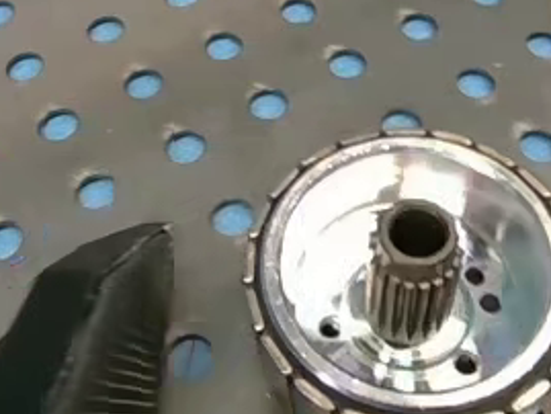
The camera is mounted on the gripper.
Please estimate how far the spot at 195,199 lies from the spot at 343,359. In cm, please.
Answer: ~4.8 cm
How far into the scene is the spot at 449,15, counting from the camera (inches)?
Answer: Looks like 5.8 in.
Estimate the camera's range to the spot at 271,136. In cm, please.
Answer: Its depth is about 13.4 cm.
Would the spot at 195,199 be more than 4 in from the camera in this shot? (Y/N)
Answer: Y
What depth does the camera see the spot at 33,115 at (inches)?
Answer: I'd estimate 5.4 in.
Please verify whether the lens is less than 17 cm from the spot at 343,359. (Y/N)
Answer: Y
